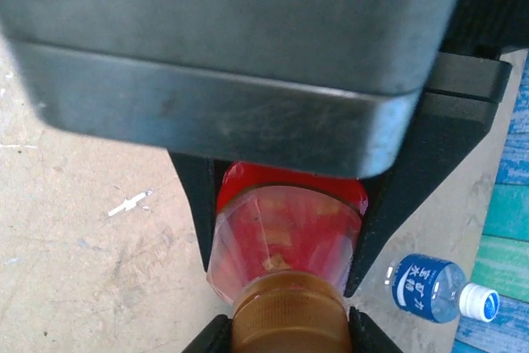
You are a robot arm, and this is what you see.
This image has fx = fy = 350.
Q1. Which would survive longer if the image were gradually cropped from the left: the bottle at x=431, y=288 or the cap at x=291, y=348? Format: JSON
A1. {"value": "the bottle"}

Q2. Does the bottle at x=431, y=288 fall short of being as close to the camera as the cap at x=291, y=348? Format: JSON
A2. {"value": "yes"}

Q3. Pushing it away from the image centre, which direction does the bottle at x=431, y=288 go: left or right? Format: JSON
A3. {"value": "right"}

